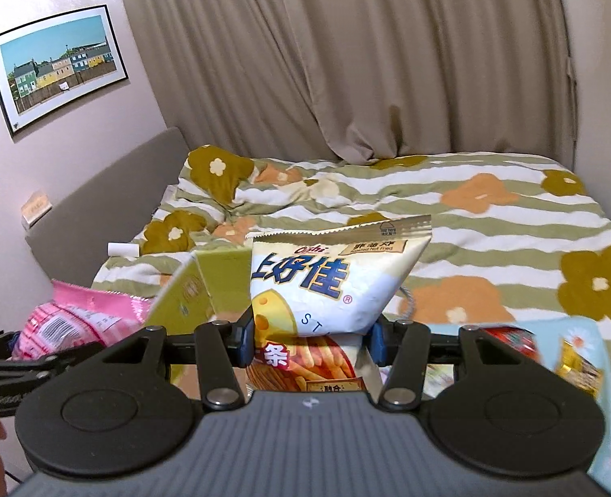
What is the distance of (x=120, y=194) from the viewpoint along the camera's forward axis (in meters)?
1.21

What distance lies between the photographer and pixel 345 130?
4.334ft

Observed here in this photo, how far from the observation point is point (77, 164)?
106.6cm

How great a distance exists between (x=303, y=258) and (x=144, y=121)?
1767mm

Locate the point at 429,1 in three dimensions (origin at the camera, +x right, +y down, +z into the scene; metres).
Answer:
(0.523, -1.039, 0.864)

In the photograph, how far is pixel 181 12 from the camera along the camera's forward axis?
1111mm

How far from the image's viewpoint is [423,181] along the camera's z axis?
1036 millimetres

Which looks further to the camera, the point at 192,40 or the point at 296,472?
the point at 192,40

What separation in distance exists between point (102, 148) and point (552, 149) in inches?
87.63

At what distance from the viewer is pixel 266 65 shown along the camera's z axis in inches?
49.11

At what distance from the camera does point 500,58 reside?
87.9 cm

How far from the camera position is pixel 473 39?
0.89m

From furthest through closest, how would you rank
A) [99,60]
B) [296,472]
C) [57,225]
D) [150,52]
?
1. [150,52]
2. [99,60]
3. [57,225]
4. [296,472]

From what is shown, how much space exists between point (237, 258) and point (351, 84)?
3.473ft

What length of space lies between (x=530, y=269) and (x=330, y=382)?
0.76 metres

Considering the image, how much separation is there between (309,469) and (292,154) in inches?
64.52

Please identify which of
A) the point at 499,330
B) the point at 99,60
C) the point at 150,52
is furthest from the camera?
the point at 150,52

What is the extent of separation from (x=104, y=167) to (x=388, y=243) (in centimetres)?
155.7

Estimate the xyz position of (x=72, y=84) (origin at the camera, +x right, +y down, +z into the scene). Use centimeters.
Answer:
(-111.7, -76.3, 94.2)

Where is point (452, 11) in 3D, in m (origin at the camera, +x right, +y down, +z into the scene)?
(0.621, -0.988, 0.851)

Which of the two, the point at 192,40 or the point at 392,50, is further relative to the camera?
the point at 192,40

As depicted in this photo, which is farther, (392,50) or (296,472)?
(392,50)

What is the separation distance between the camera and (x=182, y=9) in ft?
3.62
